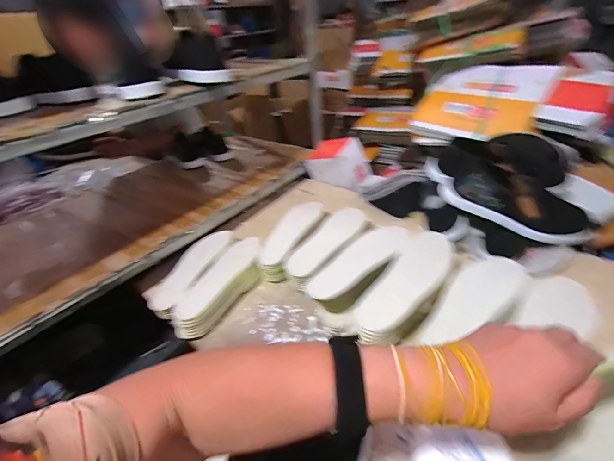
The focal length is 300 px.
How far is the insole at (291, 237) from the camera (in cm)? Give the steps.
Edges: (319, 202), (260, 264)
Real size ≈ 20.3 cm
Size in pixels = √((319 − 260)² + (264 − 202)²) = 86 px
Depth = focal length × real size ÷ size in pixels = 300 × 20.3 ÷ 86 = 70.8 cm
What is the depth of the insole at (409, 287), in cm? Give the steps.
Edges: (450, 242), (363, 343)
Real size ≈ 22.8 cm
Size in pixels = √((450 − 363)² + (343 − 242)²) = 133 px
Depth = focal length × real size ÷ size in pixels = 300 × 22.8 ÷ 133 = 51.4 cm
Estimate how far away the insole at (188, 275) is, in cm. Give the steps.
Edges: (231, 231), (152, 310)
Real size ≈ 25.1 cm
Size in pixels = √((231 − 152)² + (310 − 231)²) = 112 px
Depth = focal length × real size ÷ size in pixels = 300 × 25.1 ÷ 112 = 67.2 cm
